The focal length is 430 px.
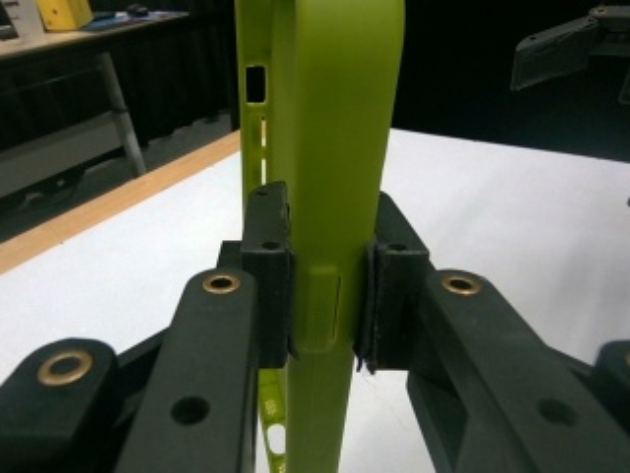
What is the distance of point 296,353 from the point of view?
9.4 cm

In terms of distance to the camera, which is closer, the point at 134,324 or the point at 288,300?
the point at 288,300

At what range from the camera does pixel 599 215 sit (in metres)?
0.39

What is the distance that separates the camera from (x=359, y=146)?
75mm

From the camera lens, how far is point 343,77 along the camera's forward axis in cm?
6.8

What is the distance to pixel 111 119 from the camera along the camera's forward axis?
5.622ft

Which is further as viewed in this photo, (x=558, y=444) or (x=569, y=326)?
(x=569, y=326)

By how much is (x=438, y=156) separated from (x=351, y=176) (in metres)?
0.46

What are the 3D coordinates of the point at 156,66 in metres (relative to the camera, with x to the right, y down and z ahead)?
(-0.835, -0.895, 2.187)

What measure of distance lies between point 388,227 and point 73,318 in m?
0.30

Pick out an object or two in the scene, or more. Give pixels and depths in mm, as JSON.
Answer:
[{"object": "case", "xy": [331, 148], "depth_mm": 74}]

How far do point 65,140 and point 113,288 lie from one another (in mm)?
1570

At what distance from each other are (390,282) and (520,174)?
1.423ft

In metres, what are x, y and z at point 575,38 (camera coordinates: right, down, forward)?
(0.132, -0.100, 0.225)

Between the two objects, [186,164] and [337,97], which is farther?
[186,164]

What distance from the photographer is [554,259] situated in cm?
34.3

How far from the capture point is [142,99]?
2.19 m

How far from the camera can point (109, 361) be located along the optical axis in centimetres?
6.0
